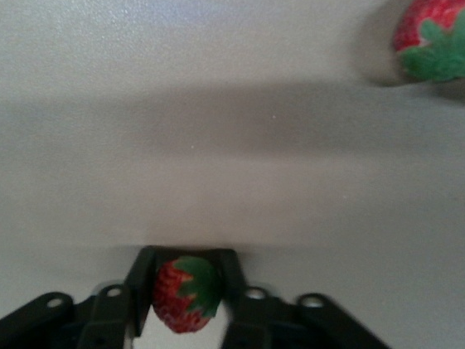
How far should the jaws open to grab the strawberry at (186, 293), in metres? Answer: about 0.029 m
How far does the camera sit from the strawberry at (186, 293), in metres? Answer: about 0.133 m
